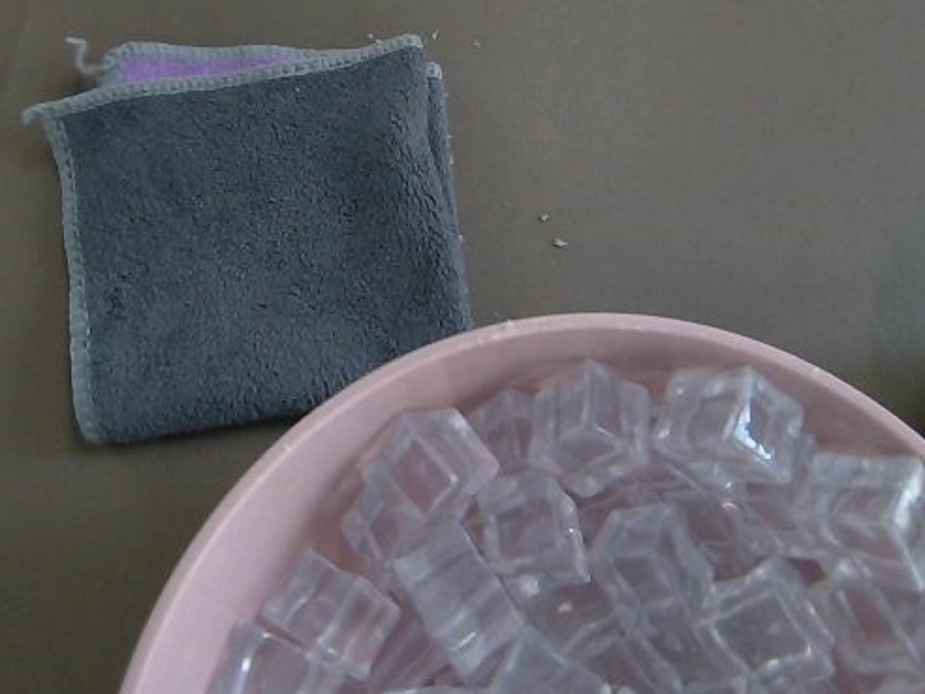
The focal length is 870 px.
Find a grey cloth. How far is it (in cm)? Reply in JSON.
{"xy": [260, 234], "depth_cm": 28.2}
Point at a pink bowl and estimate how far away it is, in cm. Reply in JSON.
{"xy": [286, 506], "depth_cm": 20.3}
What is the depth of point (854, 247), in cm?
30.4
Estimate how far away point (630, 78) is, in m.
0.318
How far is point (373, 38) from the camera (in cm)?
31.5
